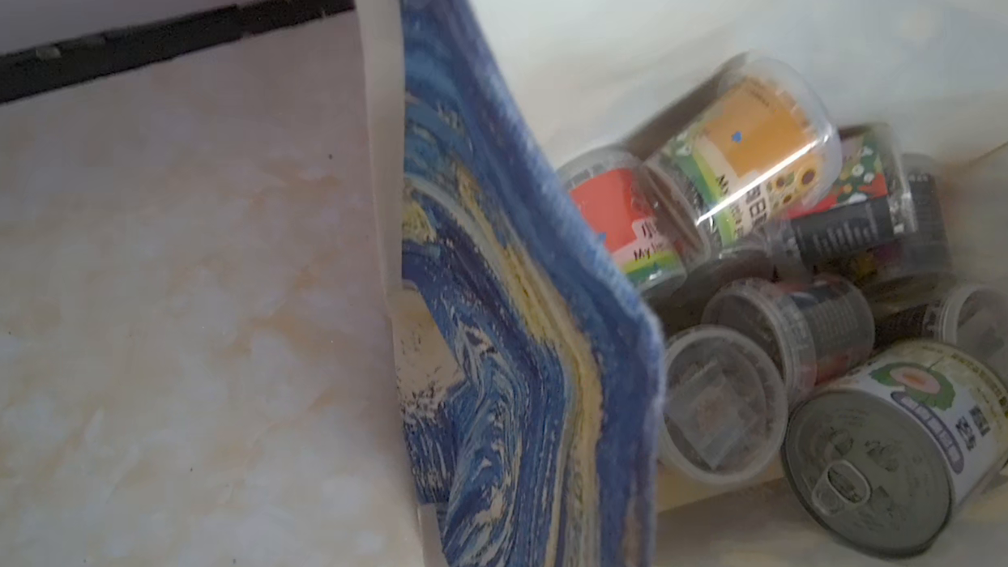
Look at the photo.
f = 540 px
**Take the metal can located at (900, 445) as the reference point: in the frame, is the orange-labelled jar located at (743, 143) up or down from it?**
up

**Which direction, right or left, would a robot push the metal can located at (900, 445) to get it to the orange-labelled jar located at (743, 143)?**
left

